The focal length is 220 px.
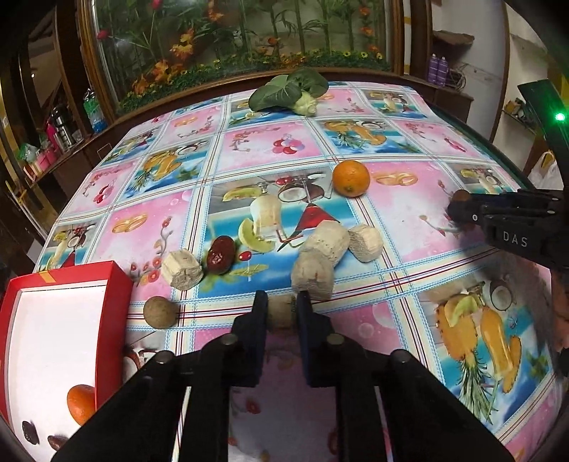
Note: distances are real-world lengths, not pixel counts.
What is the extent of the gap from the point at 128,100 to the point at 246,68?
2.416 ft

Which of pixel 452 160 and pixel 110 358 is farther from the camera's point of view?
pixel 452 160

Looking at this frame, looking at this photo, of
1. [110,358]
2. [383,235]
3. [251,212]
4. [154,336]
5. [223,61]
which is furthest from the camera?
[223,61]

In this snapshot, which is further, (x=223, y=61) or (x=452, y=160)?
(x=223, y=61)

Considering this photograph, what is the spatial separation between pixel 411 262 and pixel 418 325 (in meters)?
0.047

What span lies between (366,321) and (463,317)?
2.91 inches

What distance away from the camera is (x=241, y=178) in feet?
0.712

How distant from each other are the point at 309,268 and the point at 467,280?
125 mm

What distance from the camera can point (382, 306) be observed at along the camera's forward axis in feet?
0.398

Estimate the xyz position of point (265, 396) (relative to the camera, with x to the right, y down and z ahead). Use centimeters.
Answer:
(-0.9, 8.2, 9.5)

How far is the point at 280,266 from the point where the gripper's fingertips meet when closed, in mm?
25

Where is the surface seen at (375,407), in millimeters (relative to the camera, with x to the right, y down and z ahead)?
(26, 47, 44)

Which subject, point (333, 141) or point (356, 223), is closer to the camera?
point (356, 223)

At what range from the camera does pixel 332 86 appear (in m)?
0.394

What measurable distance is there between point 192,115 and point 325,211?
0.394 meters

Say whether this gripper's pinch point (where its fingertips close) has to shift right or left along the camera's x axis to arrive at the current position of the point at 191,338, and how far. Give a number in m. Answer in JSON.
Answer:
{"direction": "left", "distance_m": 0.056}

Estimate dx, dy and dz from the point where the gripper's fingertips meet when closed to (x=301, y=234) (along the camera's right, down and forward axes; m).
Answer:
(0.014, -0.040, 0.033)

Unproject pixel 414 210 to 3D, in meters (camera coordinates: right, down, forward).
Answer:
(0.117, -0.027, 0.168)

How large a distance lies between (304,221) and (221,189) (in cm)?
9.3

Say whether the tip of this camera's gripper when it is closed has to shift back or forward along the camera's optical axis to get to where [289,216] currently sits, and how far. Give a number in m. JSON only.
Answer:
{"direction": "forward", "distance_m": 0.046}

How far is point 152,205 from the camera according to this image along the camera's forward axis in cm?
21.0

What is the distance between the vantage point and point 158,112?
918 millimetres

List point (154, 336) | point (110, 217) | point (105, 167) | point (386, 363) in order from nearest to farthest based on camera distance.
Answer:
point (386, 363)
point (154, 336)
point (110, 217)
point (105, 167)

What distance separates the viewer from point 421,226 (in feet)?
0.515

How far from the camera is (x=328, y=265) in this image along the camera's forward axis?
0.120 m

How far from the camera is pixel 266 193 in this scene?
0.648 ft

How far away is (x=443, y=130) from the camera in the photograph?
0.292 metres
